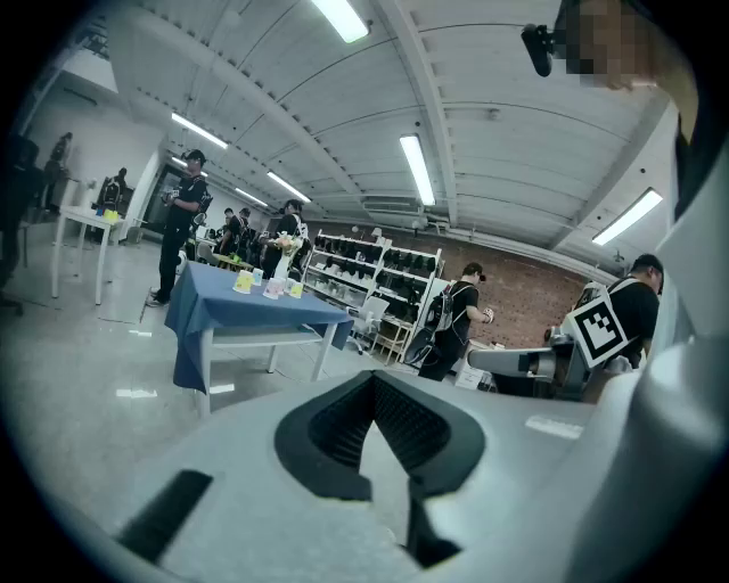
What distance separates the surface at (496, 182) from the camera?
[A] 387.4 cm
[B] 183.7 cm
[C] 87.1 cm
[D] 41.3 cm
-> [B]
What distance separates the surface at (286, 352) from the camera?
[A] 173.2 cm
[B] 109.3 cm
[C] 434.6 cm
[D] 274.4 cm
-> [A]
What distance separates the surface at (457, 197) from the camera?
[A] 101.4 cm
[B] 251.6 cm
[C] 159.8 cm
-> [B]
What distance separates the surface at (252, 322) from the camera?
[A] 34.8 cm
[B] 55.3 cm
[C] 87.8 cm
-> [B]
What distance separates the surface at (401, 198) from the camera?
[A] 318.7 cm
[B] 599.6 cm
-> [A]
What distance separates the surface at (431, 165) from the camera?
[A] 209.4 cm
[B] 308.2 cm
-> [A]
